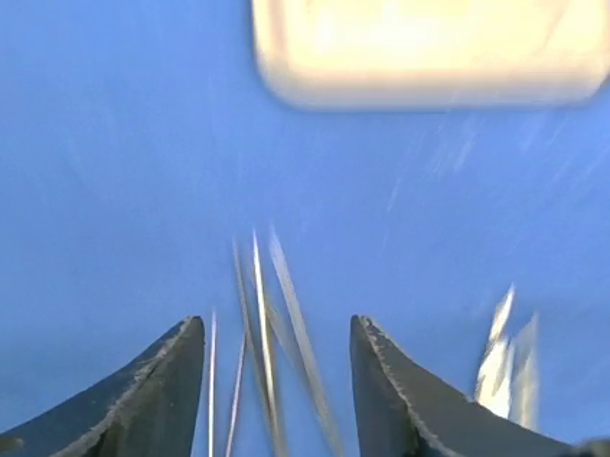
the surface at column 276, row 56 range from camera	36 centimeters
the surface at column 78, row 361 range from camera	30 centimeters
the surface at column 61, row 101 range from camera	33 centimeters
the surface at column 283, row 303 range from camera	33 centimeters
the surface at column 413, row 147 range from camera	36 centimeters
